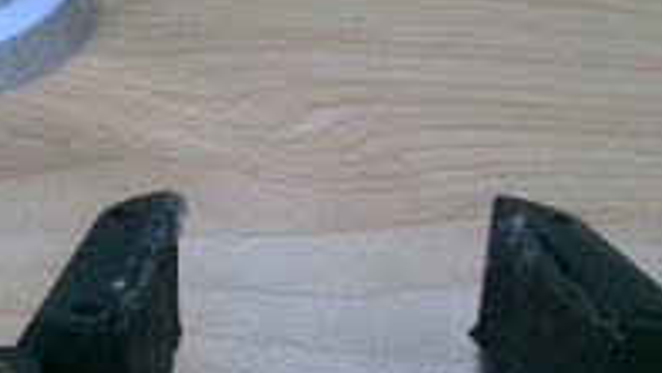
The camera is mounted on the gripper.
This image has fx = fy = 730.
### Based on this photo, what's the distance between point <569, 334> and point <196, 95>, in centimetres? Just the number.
12.7

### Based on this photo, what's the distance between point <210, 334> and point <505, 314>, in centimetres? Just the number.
6.5

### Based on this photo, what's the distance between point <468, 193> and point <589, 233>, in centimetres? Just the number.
6.9

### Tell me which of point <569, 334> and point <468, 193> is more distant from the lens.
point <468, 193>

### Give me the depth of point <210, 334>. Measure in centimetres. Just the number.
14.3

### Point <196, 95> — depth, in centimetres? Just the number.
18.7

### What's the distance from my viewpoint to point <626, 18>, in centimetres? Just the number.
19.5

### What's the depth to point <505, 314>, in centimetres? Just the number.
10.0

